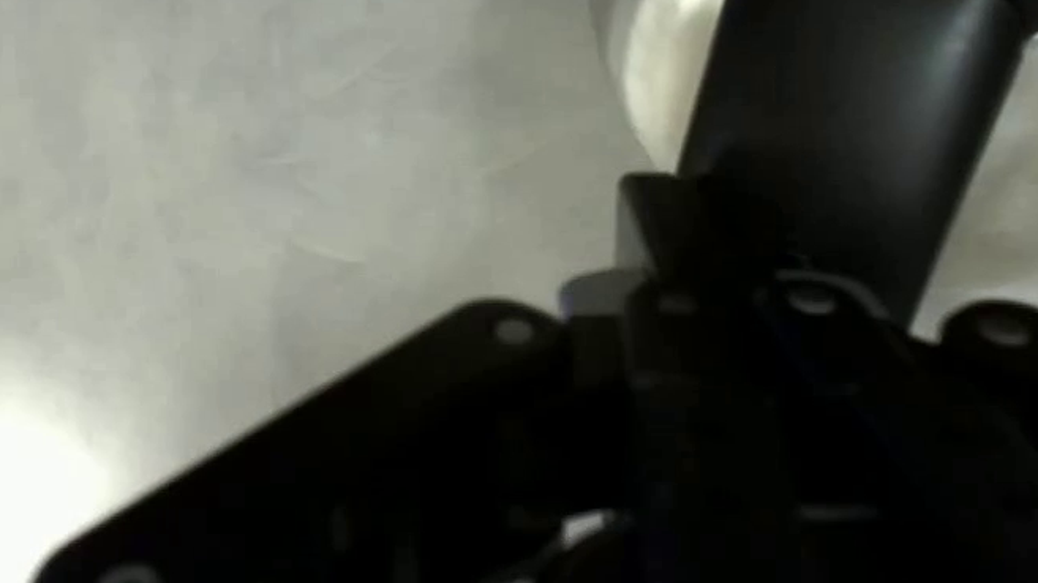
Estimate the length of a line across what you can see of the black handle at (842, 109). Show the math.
Actual size: about 4.1 cm
Endpoints: (710, 54), (975, 165)
Size in pixels = sqrt((975 - 710)^2 + (165 - 54)^2) = 287 px
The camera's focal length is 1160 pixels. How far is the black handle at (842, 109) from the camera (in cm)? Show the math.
Depth = focal length * actual size / size in pixels = 1160 * 4.1 / 287 = 16.6 cm
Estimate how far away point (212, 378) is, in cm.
44.3
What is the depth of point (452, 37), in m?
0.427
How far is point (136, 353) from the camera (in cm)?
45.4
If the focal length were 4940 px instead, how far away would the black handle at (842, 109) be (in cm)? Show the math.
Depth = focal length * actual size / size in pixels = 4940 * 4.1 / 287 = 70.6 cm
